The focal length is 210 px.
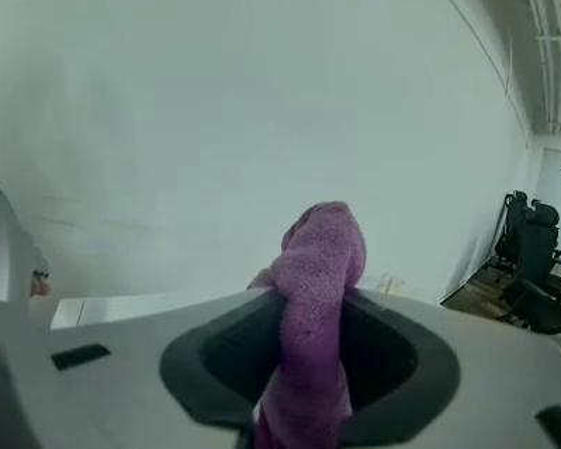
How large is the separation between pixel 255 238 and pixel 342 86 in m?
0.495

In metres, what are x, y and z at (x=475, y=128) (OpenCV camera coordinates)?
(1.291, -0.591, 0.956)

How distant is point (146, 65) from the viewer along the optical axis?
1.046ft

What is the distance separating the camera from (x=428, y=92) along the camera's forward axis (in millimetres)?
654

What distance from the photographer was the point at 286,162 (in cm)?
52.8

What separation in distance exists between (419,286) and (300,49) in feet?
4.843

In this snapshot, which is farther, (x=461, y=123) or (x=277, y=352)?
(x=461, y=123)

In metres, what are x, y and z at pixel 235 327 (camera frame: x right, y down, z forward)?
(-0.017, 0.039, 0.079)

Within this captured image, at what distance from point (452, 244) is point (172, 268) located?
67.49 inches

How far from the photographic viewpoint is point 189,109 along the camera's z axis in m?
0.390

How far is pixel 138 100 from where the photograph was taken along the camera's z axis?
13.48 inches

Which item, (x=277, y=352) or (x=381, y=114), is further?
(x=381, y=114)

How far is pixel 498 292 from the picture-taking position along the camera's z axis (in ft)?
6.141

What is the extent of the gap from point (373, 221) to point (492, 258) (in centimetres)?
367.0

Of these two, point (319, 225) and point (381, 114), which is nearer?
point (319, 225)

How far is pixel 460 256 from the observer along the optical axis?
59.99 inches

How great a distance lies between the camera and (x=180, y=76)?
35.5 centimetres
